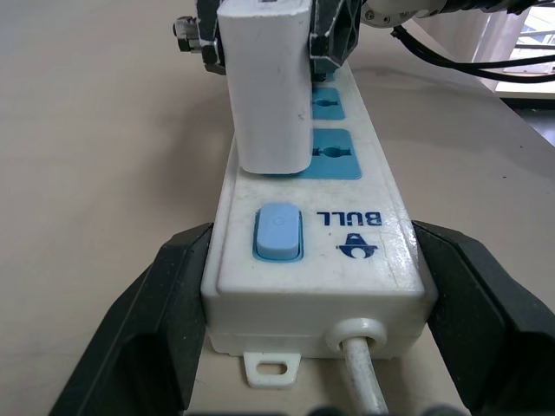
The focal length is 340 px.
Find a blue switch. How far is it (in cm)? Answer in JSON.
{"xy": [278, 240], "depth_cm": 8.7}
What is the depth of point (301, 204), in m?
0.102
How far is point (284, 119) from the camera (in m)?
0.095
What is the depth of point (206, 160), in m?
0.176
